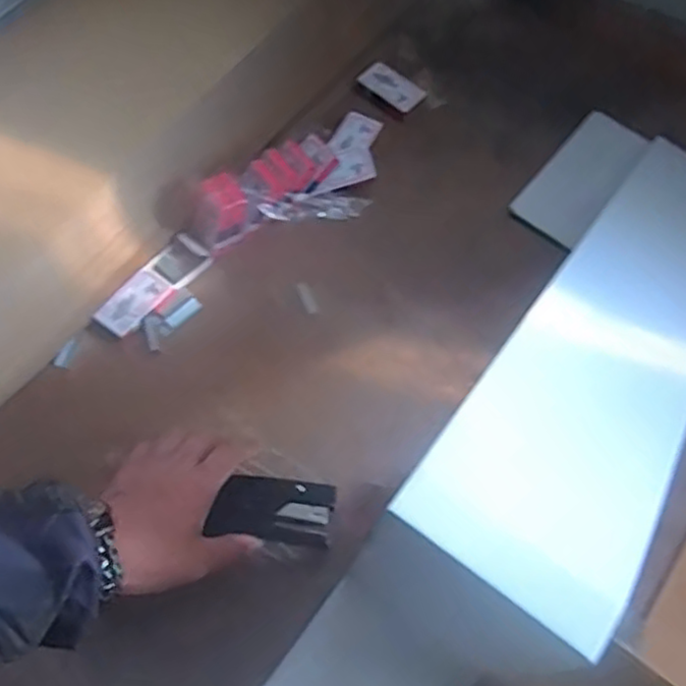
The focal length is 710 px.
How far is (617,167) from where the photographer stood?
722mm

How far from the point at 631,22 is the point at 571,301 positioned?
46.2 centimetres

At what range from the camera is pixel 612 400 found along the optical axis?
0.445m

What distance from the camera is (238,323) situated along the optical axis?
0.657 metres

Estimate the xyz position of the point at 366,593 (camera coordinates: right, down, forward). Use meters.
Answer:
(0.018, 0.188, 0.530)

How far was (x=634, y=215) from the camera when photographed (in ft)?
2.030

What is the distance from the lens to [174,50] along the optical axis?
2.423 feet

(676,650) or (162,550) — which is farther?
(676,650)

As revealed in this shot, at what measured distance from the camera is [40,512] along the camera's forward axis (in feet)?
1.393

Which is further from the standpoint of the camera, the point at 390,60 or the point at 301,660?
the point at 390,60

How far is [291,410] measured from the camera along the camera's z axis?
0.627 m

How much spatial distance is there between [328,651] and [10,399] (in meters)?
0.340

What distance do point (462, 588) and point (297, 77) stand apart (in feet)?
1.701

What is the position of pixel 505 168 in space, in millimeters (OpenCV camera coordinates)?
(170, -183, 742)

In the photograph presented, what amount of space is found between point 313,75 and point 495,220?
0.246m

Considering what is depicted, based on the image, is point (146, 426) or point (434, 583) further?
point (146, 426)

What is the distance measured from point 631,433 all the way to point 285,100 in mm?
486

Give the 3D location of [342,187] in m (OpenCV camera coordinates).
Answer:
(-0.001, -0.155, 0.706)

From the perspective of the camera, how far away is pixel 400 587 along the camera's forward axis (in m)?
0.532

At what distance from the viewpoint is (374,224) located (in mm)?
703

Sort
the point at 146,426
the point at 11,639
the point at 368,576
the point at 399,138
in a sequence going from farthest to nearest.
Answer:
the point at 399,138 > the point at 146,426 > the point at 368,576 > the point at 11,639

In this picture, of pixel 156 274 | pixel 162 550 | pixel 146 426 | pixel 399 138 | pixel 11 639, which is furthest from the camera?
pixel 399 138

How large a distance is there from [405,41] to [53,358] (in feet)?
1.720
